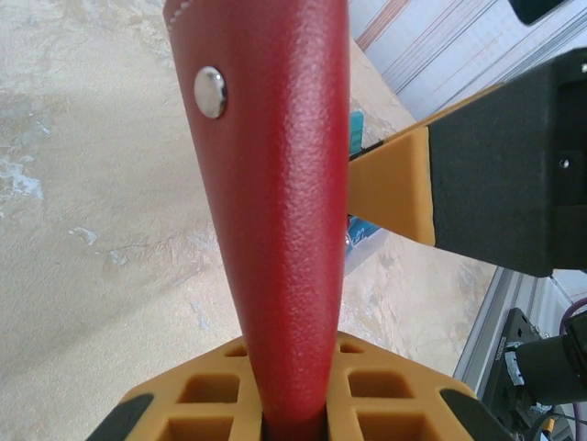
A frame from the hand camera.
In this photo, of the spot at pixel (x=488, y=101) and the spot at pixel (x=157, y=156), the one closer to the camera is the spot at pixel (x=488, y=101).
In camera coordinates, the spot at pixel (x=482, y=84) has a depth of 59 cm.
Measured from the camera, the farther of the spot at pixel (x=71, y=50) and the spot at pixel (x=278, y=155) is the spot at pixel (x=71, y=50).
The distance between the lens and the spot at pixel (x=139, y=194) is 24 cm.
Going straight from the spot at pixel (x=482, y=84) to the spot at pixel (x=157, y=156) covers 56 cm.
